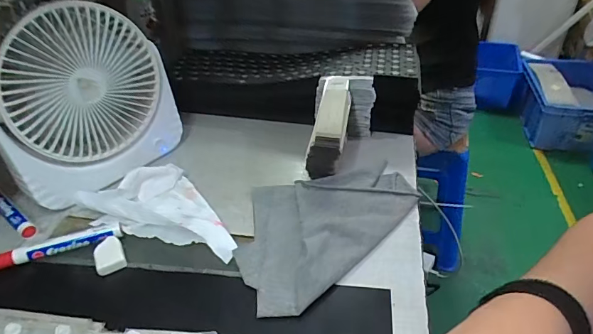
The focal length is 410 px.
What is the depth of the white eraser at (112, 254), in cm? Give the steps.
Edges: (103, 239), (113, 272)
Real size ≈ 3.3 cm
Size in pixels = sqrt((113 - 103)^2 + (272 - 239)^2) = 34 px
Depth = focal length * real size / size in pixels = 410 * 3.3 / 34 = 39.8 cm
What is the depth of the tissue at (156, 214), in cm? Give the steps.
Edges: (75, 199), (237, 246)
Real size ≈ 18.1 cm
Size in pixels = sqrt((237 - 75)^2 + (246 - 199)^2) = 169 px
Depth = focal length * real size / size in pixels = 410 * 18.1 / 169 = 43.9 cm
